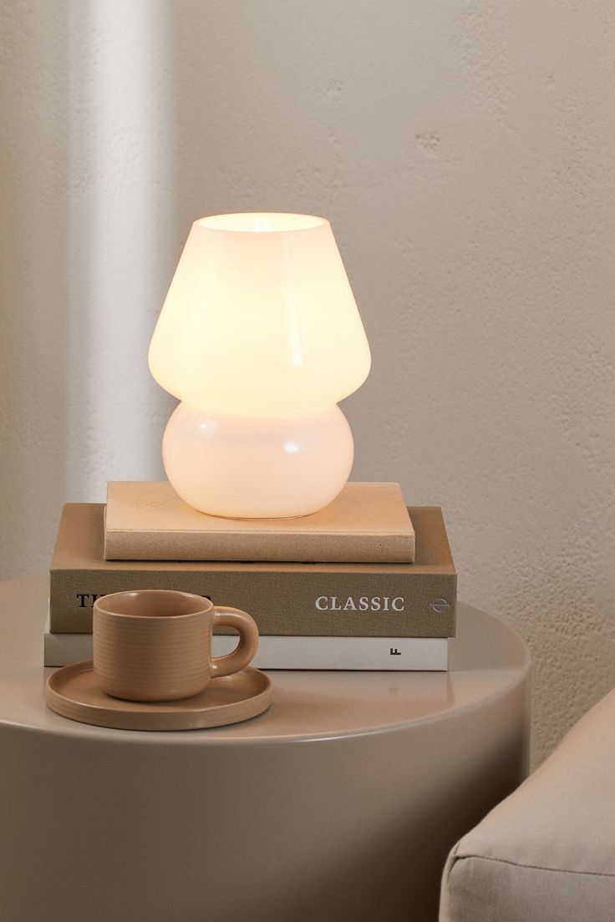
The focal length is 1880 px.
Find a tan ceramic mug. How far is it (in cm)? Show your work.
Pixel: (163, 643)
Endpoints: (94, 646), (257, 639)
Span in the image = √((257 − 94)² + (646 − 639)²) = 163 px
Actual span ≈ 10.7 cm
Distance = focal length × actual span ÷ span in the image = 1880 × 10.7 ÷ 163 = 123.4 cm
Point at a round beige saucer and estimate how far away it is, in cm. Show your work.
Pixel: (158, 716)
Endpoints: (47, 701), (270, 702)
Span in the image = √((270 − 47)² + (702 − 701)²) = 223 px
Actual span ≈ 14.7 cm
Distance = focal length × actual span ÷ span in the image = 1880 × 14.7 ÷ 223 = 123.9 cm
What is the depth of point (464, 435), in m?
1.75
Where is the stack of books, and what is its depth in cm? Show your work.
Pixel: (268, 574)
Endpoints: (53, 559), (454, 590)
Span in the image = √((454 − 53)² + (590 − 559)²) = 402 px
Actual span ≈ 28.8 cm
Distance = focal length × actual span ÷ span in the image = 1880 × 28.8 ÷ 402 = 134.7 cm
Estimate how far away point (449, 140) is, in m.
1.70
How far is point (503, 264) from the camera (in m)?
1.71
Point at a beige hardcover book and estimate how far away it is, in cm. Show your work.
Pixel: (268, 584)
Endpoints: (53, 573), (454, 595)
Span in the image = √((454 − 53)² + (595 − 573)²) = 402 px
Actual span ≈ 28.5 cm
Distance = focal length × actual span ÷ span in the image = 1880 × 28.5 ÷ 402 = 133.3 cm
